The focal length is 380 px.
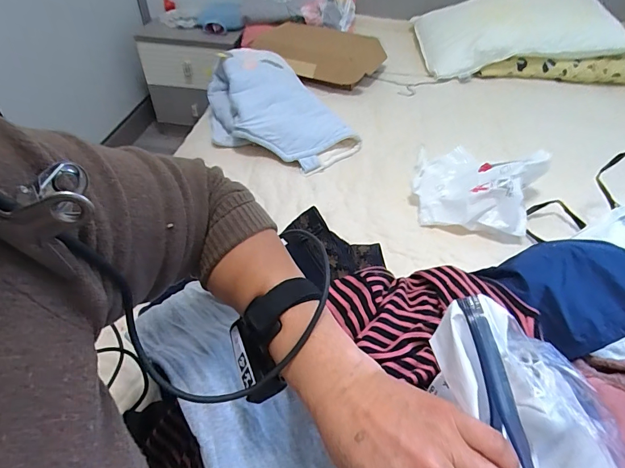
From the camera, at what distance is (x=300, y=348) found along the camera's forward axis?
282mm

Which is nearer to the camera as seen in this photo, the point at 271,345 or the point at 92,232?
the point at 92,232

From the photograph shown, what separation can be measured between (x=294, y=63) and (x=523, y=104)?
0.758 m

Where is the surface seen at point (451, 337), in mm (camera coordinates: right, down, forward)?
(95, 71, 262)

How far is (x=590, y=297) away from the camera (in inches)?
21.92

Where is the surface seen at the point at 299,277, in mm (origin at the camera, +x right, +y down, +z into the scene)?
(-11, 37, 323)

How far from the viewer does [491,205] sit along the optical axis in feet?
2.589

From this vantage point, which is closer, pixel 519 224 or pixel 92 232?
pixel 92 232

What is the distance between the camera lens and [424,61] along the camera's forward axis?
140.3cm

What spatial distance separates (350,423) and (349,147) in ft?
2.778

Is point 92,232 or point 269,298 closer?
point 92,232

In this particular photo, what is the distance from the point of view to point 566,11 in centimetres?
122.8

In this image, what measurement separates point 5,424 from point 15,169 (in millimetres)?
110

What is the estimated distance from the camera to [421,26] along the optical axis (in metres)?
1.511

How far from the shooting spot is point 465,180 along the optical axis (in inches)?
34.29

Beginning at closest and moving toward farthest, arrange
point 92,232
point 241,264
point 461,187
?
point 92,232 < point 241,264 < point 461,187

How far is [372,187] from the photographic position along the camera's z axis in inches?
35.65

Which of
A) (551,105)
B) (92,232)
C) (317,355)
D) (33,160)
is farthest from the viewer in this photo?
(551,105)

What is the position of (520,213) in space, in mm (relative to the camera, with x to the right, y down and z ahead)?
(429, -43, 788)

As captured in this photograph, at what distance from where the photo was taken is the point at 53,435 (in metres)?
0.168

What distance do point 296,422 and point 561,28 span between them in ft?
4.849

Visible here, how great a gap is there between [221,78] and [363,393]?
41.74 inches

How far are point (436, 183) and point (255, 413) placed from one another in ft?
2.215
